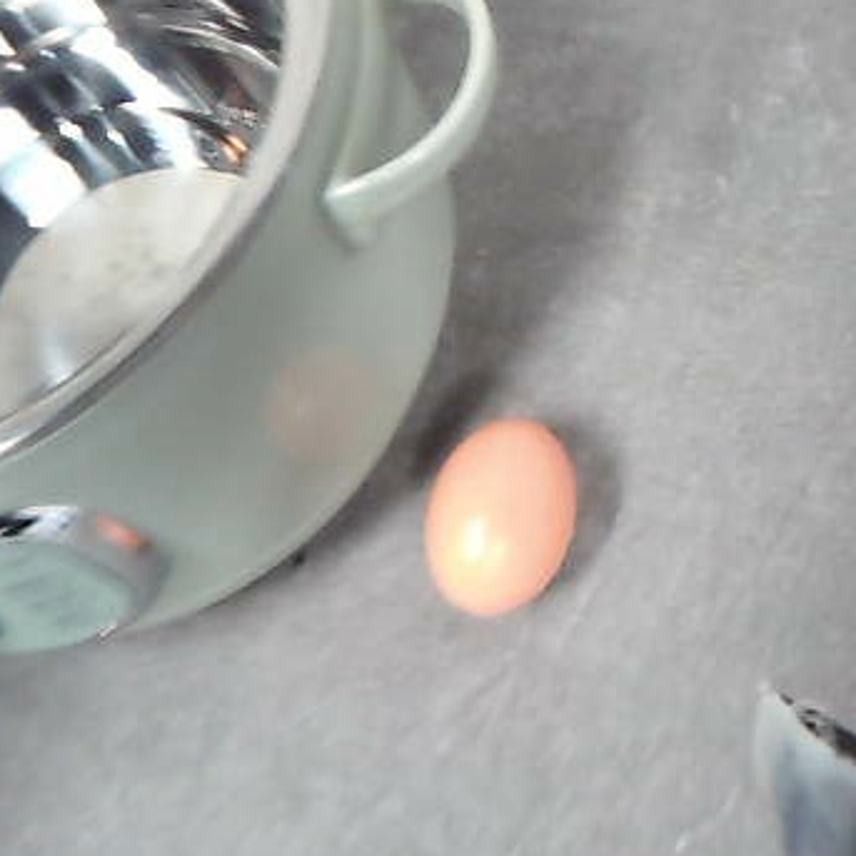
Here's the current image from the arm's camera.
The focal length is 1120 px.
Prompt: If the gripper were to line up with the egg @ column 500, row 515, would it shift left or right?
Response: right

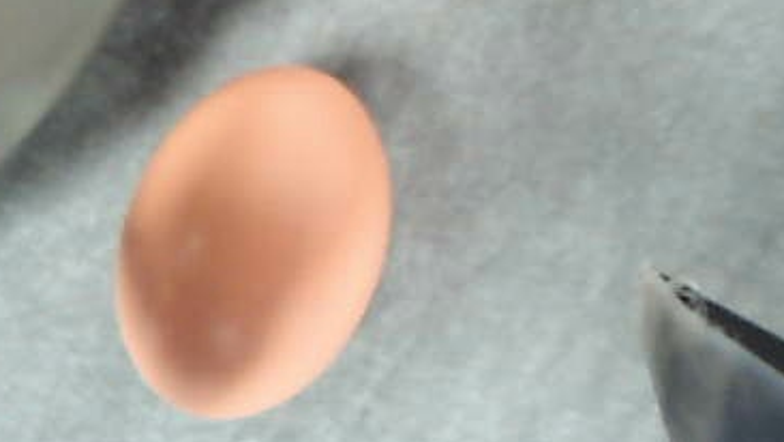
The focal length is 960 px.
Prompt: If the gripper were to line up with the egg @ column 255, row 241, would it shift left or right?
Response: left

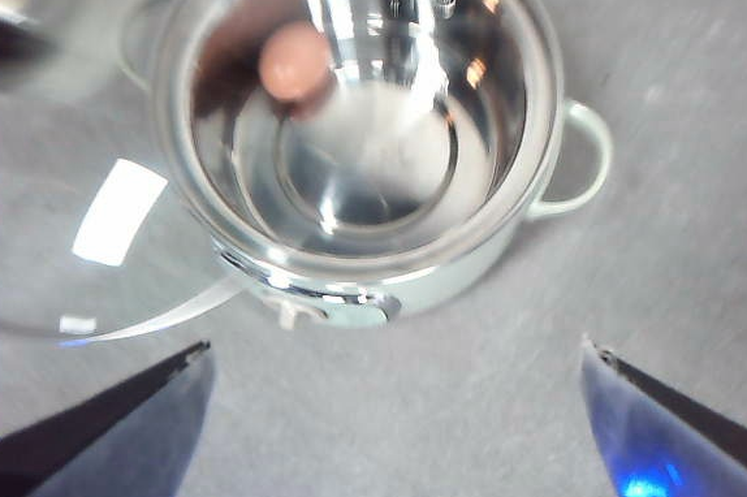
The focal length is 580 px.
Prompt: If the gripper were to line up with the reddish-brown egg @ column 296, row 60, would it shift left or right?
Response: left

